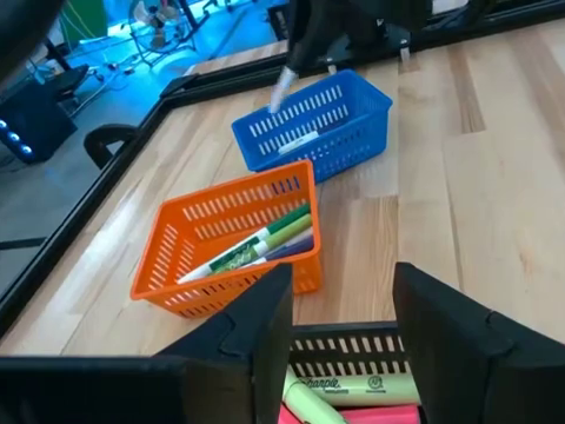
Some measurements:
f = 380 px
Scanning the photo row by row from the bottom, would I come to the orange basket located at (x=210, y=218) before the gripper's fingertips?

no

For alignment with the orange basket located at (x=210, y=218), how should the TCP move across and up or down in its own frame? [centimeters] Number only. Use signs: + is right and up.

-10.9, -7.4

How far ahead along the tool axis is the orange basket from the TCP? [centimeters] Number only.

25.2

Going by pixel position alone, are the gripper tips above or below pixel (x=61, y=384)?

above

